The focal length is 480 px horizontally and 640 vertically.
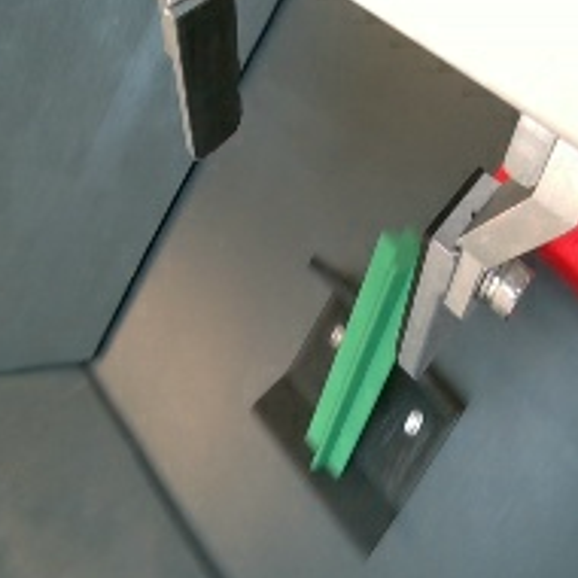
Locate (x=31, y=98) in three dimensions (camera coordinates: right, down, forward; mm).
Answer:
(-222, -123, 410)

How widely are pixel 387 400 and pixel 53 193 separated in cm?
32.6

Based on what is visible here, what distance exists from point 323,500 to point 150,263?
0.246 metres

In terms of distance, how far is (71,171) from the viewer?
431mm

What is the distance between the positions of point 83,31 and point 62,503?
31.0 cm

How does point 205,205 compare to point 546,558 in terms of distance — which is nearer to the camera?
point 546,558

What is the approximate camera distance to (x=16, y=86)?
16.00 inches

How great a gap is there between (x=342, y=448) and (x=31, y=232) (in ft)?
1.052

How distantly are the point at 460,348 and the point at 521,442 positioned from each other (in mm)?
63

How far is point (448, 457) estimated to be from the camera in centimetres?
34.3

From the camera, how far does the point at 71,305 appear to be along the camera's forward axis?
46.2cm

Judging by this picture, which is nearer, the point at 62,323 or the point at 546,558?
the point at 546,558

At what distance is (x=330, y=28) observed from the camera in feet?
1.351

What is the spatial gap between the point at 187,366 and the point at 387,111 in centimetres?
24.4

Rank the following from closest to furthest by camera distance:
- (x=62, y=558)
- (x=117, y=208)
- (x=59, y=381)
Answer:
(x=62, y=558) < (x=117, y=208) < (x=59, y=381)

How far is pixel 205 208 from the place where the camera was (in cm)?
44.7

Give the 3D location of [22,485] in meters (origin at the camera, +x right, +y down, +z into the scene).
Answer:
(-0.241, 0.133, 0.418)

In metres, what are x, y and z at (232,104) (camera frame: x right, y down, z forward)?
(-0.019, -0.047, 0.165)

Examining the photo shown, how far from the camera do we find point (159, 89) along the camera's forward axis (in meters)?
0.427

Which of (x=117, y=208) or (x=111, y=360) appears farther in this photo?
(x=111, y=360)

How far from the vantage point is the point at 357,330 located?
297 millimetres

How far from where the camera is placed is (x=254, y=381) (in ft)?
1.348

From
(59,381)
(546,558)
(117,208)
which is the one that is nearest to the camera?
(546,558)
